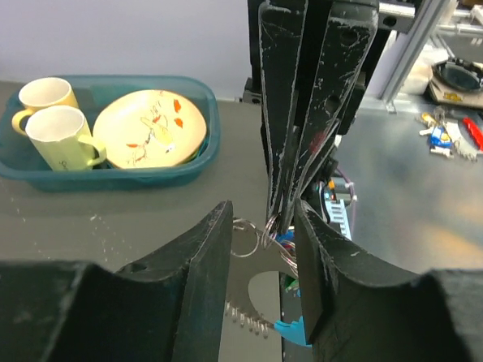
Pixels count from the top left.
How far should you strafe to line up with the silvery toothed strap at pixel 256,254?
left 0.3 cm
